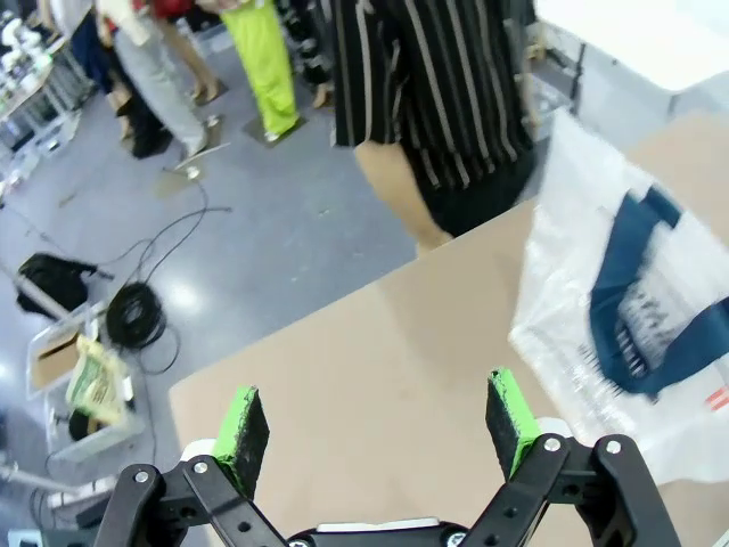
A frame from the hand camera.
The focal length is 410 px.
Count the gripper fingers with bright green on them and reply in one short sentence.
There are two gripper fingers with bright green on them.
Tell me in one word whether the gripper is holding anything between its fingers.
No
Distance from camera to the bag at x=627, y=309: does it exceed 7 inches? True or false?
True.
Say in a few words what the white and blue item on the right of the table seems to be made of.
Thin, crinkly plastic
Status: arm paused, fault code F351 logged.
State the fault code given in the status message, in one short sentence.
The fault code is F351.
